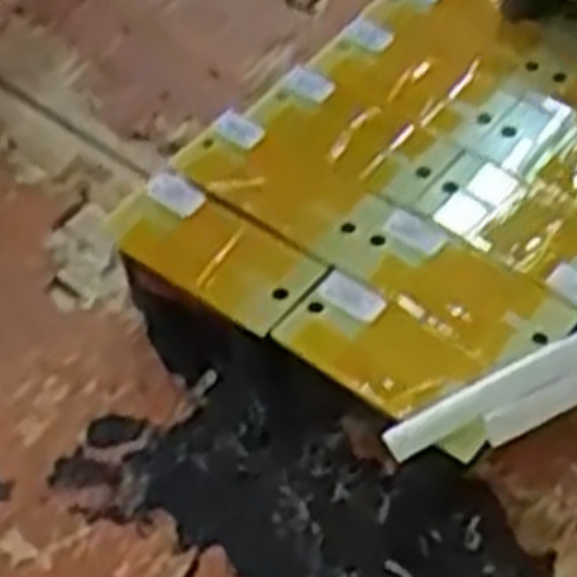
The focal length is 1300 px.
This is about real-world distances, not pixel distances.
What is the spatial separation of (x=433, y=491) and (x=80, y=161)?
18.8 centimetres

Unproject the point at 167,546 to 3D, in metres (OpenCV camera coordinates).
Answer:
(-0.036, 0.076, 0.390)

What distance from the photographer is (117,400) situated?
42.2 centimetres

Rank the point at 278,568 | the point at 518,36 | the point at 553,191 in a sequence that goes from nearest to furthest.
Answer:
1. the point at 278,568
2. the point at 553,191
3. the point at 518,36

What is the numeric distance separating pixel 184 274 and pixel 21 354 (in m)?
0.068

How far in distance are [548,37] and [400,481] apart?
0.582 ft

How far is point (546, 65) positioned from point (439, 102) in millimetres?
43

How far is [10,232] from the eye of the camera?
1.541ft

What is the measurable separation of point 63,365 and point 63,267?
0.041m

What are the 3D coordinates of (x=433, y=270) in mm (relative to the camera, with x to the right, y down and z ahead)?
(45, -6, 404)

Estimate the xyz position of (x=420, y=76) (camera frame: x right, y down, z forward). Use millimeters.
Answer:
(47, -75, 455)

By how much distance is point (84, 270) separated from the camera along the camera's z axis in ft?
1.491

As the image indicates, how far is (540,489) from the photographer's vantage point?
39.0 centimetres

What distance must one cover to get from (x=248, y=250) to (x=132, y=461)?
0.244 ft

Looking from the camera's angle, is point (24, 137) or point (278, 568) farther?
point (24, 137)

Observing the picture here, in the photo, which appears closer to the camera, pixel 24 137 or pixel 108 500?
pixel 108 500

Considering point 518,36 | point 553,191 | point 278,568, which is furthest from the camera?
point 518,36

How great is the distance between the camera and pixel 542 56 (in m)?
0.460

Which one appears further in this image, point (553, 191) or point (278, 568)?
point (553, 191)

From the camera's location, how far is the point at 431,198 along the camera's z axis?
42.3cm

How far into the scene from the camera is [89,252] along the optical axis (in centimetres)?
46.1

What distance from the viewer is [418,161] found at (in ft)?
1.412

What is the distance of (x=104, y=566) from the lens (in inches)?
15.24
